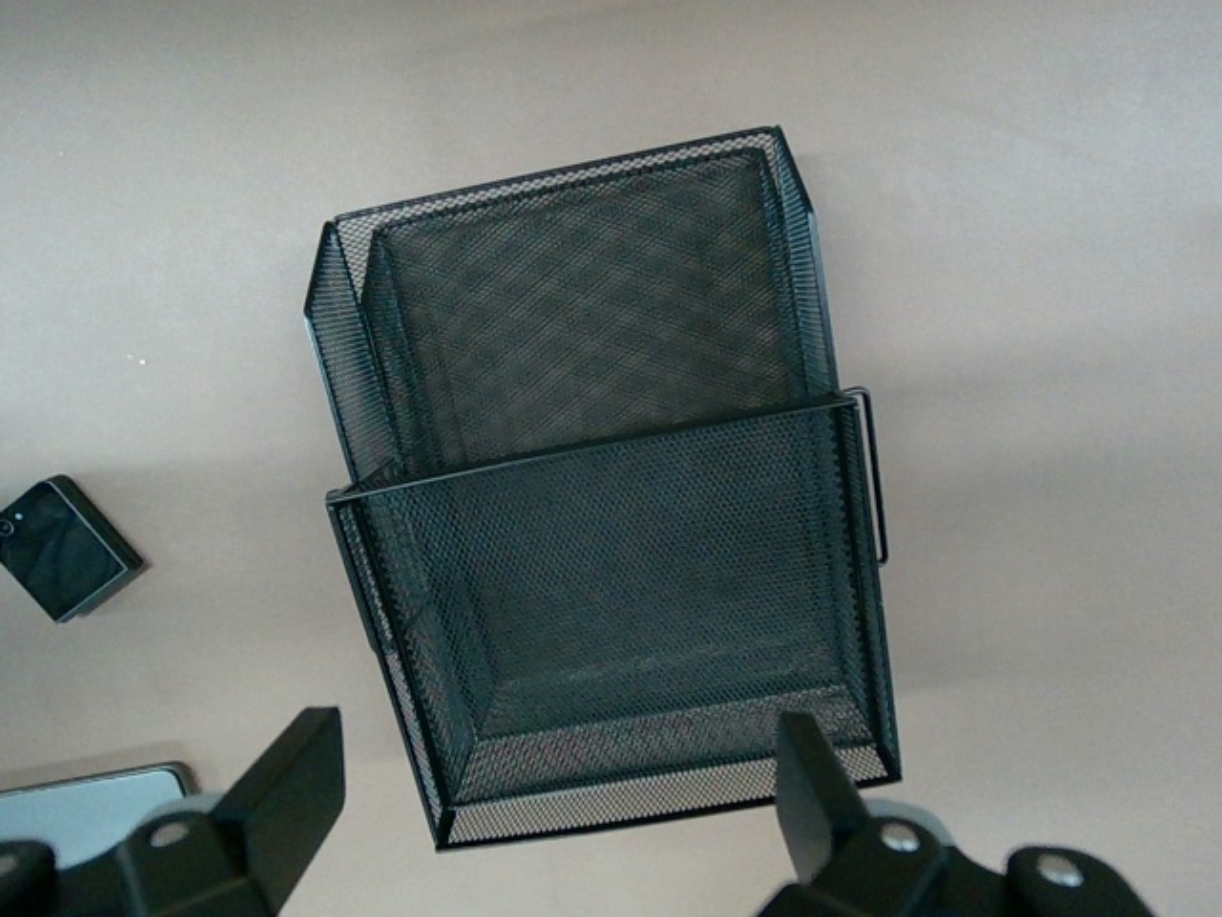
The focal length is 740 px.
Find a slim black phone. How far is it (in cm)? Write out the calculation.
Pixel: (62, 549)
Opposite edges: (18, 500), (105, 599)
Size in pixels = √((105 - 18)² + (599 - 500)²) = 132 px
Real size ≈ 8.7 cm
Depth = focal length · real size / size in pixels = 740 · 8.7 / 132 = 48.8 cm
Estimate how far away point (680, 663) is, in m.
0.51
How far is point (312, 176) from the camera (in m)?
0.46
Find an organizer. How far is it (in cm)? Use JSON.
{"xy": [608, 516], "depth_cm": 49.5}
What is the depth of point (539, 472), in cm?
49.1
